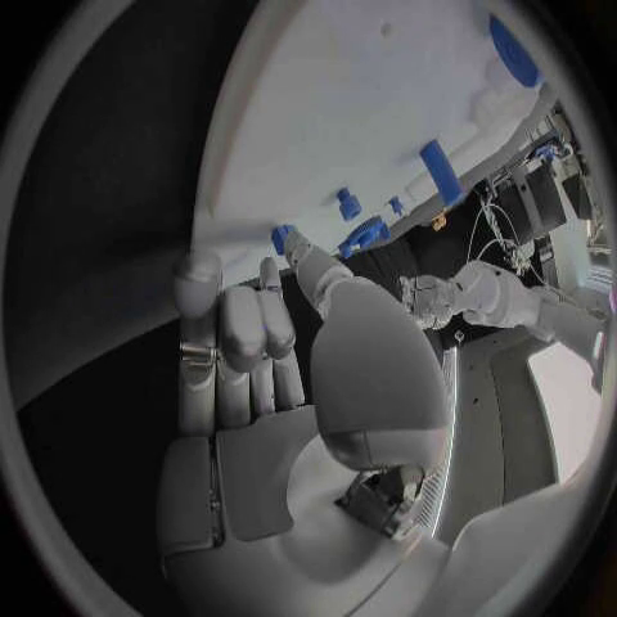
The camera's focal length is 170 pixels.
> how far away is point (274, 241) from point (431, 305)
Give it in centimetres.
~39.1 centimetres
